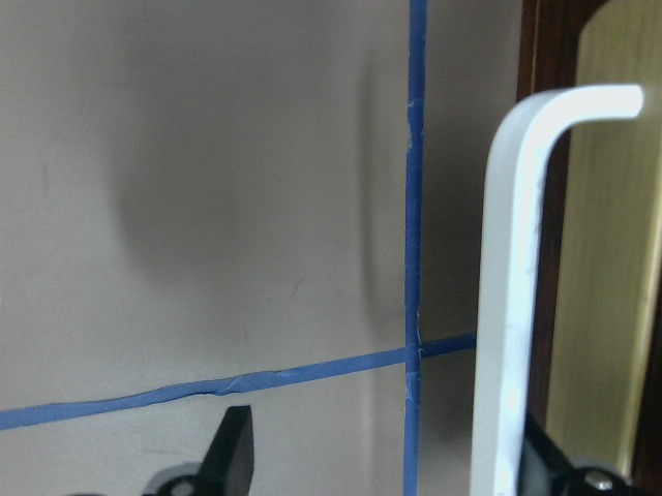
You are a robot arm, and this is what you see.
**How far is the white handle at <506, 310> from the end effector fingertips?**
about 6 cm

